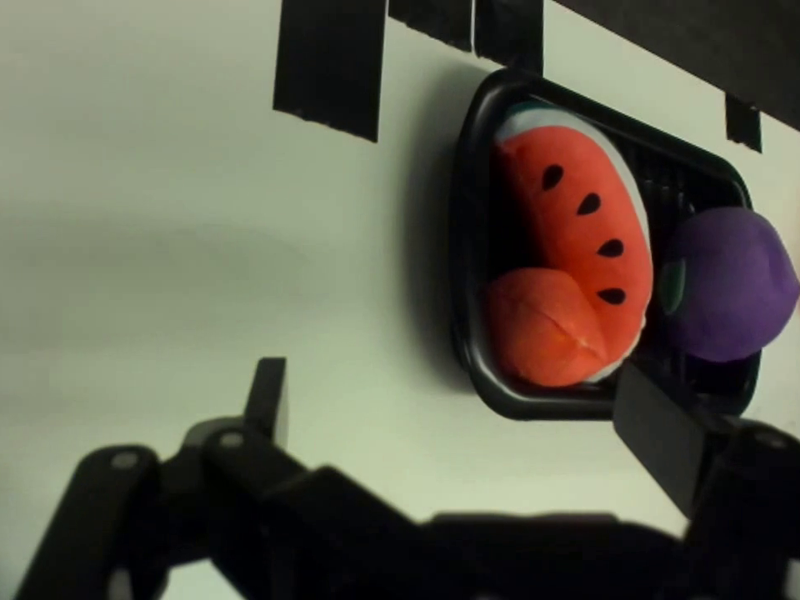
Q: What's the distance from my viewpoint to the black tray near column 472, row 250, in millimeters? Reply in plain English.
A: The black tray near column 472, row 250 sits 247 mm from the camera.
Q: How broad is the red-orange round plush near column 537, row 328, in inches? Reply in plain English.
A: A gripper closing on the red-orange round plush near column 537, row 328 needs an opening of about 1.7 in.
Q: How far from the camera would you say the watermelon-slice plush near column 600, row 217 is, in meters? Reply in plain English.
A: The depth of the watermelon-slice plush near column 600, row 217 is 0.259 m.
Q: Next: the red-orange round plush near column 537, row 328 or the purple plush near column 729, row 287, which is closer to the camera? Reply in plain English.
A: Looking at the red-orange round plush near column 537, row 328 and the purple plush near column 729, row 287, what sits nearer the lens is the red-orange round plush.
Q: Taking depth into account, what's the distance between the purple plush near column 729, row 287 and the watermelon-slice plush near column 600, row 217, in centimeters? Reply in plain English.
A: The distance of the purple plush near column 729, row 287 from the watermelon-slice plush near column 600, row 217 is about 11.1 cm.
